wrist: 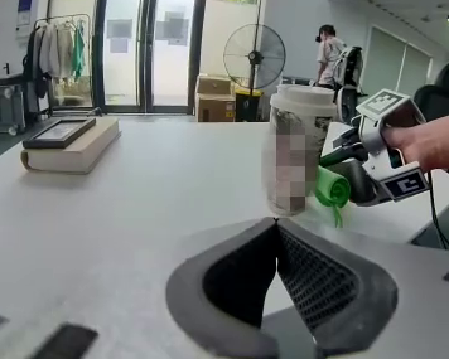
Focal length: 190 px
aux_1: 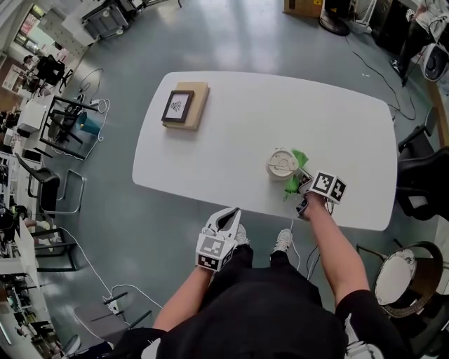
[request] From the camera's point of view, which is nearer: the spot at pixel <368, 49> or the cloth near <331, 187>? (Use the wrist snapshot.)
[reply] Going with the cloth near <331, 187>.
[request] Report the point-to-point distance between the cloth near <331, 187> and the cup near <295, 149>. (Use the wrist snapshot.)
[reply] About 83 mm apart.
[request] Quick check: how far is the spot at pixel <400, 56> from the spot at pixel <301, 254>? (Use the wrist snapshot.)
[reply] My estimate is 5456 mm.
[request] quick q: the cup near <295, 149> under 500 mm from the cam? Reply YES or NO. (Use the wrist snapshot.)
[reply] YES
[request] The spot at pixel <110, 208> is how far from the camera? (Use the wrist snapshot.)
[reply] I'd estimate 296 mm.
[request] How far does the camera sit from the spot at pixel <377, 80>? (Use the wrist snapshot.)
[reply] It's 2882 mm away.
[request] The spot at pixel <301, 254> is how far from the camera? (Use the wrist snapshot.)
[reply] Maybe 87 mm.
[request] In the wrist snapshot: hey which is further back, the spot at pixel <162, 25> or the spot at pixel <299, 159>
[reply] the spot at pixel <162, 25>
